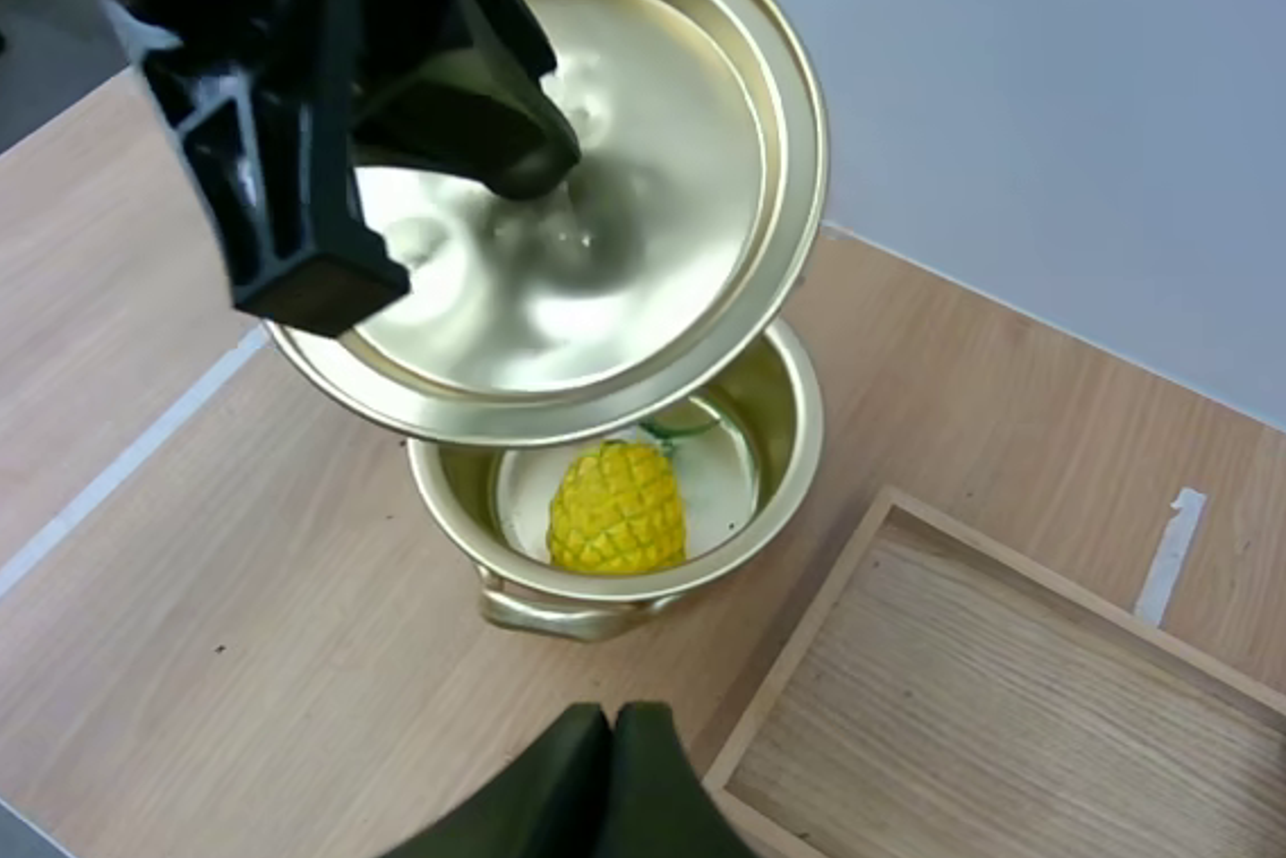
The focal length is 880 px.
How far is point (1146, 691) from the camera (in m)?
0.367
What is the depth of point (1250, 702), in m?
0.355
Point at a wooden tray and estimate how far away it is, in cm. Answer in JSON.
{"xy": [1004, 775], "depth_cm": 35.0}
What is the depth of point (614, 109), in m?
0.265
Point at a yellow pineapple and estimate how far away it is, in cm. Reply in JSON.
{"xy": [614, 517], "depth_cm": 34.4}
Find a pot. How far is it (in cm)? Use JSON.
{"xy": [746, 469], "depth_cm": 41.9}
